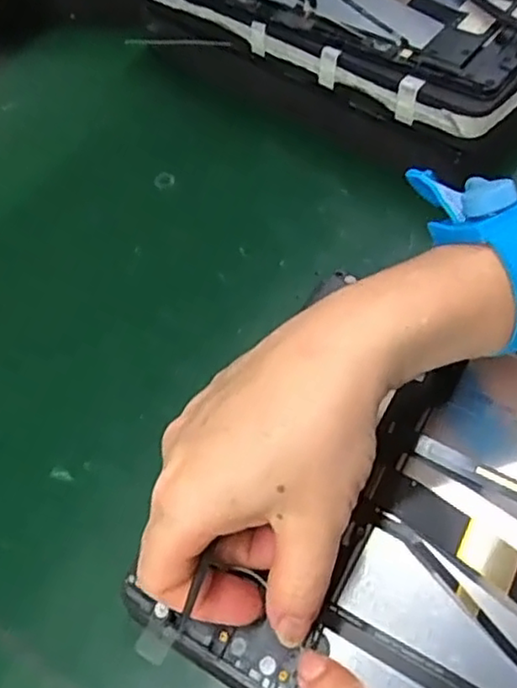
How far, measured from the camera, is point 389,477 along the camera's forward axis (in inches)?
9.25

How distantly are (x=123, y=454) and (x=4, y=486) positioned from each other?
50mm

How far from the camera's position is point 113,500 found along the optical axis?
272mm

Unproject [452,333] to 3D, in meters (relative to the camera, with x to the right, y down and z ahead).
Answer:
(0.056, -0.003, 0.189)

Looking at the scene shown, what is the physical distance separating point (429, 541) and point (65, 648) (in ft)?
0.436

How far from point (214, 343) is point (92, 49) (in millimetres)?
264

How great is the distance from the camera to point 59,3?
1.514 feet

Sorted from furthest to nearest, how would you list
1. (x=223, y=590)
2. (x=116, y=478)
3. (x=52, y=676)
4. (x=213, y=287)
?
(x=213, y=287) > (x=116, y=478) > (x=52, y=676) > (x=223, y=590)

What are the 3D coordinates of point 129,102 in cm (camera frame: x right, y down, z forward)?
(-8.5, -16.0, 42.9)

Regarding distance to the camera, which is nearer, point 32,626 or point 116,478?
point 32,626

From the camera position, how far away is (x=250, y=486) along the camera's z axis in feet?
0.591

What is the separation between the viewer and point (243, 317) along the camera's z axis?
30.6 centimetres

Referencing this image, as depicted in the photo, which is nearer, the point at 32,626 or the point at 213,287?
the point at 32,626

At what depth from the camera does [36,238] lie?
0.390 m

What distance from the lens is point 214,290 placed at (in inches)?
12.60

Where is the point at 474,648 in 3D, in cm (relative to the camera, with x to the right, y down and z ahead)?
(6.5, 9.1, 20.7)

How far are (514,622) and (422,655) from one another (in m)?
0.030

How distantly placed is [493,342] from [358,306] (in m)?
0.046

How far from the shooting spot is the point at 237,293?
0.315 metres

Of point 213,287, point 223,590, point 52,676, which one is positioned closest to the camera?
point 223,590

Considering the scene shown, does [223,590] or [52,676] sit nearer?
[223,590]

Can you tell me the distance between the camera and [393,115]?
323 mm

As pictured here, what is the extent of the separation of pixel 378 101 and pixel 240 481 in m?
0.223
